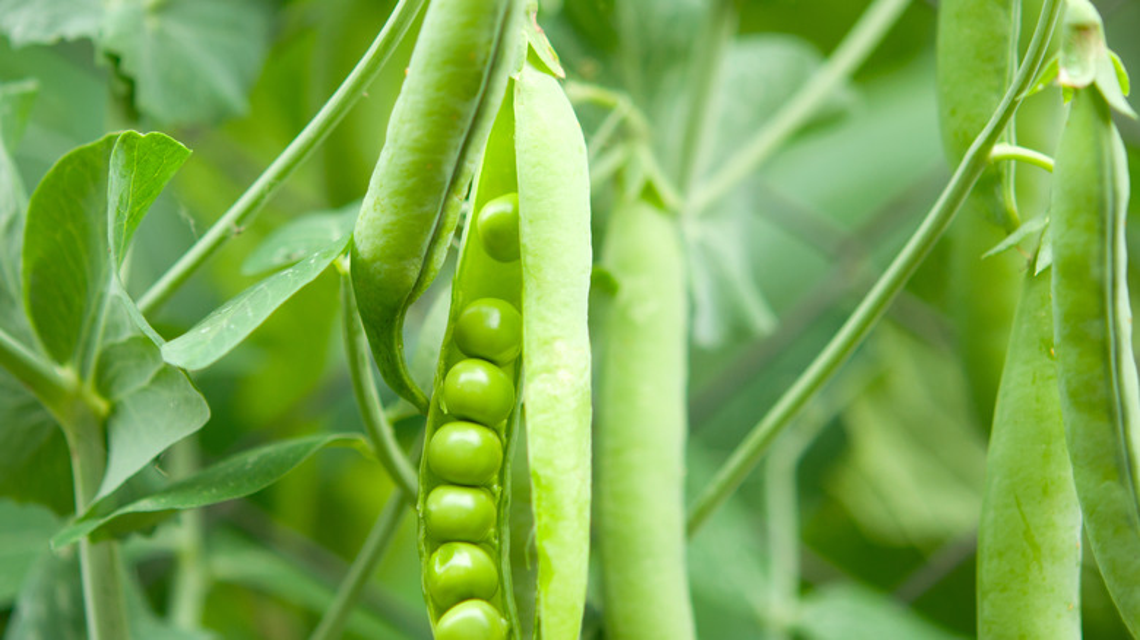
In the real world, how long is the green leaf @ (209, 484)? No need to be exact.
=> I'd guess 0.04 metres.
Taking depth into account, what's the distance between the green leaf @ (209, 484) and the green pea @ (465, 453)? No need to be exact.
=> ~0.04 metres
